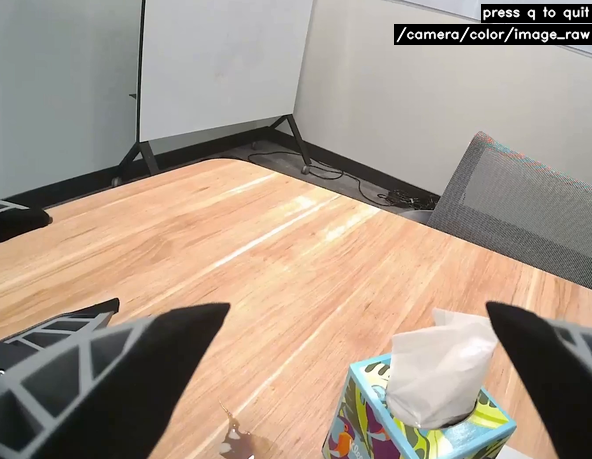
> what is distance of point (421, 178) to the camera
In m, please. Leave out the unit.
2.65
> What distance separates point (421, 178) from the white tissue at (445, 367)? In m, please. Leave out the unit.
2.48
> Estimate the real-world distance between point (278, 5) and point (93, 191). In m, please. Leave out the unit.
1.43
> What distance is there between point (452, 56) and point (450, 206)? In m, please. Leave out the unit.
1.57
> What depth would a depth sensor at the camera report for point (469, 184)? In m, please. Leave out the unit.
1.08
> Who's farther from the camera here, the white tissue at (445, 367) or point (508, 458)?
point (508, 458)
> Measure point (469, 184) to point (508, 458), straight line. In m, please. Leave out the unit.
0.77
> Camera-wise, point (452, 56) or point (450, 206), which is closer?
point (450, 206)
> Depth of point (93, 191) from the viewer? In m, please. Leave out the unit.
2.28
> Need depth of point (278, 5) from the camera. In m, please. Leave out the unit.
2.33
